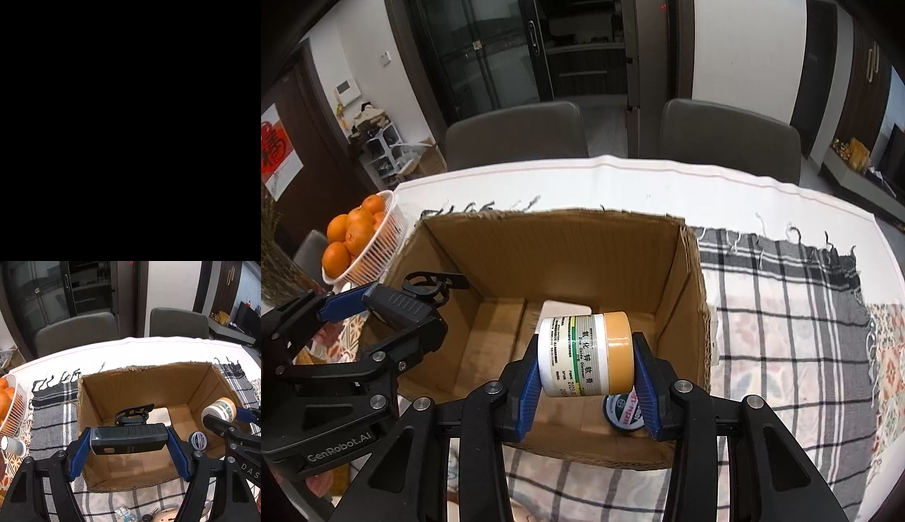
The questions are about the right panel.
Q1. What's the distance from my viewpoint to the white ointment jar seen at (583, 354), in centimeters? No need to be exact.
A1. Its depth is about 10 centimeters.

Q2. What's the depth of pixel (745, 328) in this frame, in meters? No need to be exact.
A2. Roughly 0.25 meters.

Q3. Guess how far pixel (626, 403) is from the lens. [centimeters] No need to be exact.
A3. It's 20 centimeters away.

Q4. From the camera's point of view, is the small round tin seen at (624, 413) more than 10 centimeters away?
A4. yes

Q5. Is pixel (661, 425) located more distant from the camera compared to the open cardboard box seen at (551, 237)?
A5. no

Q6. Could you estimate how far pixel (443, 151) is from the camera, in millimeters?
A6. 1349 millimeters or so.

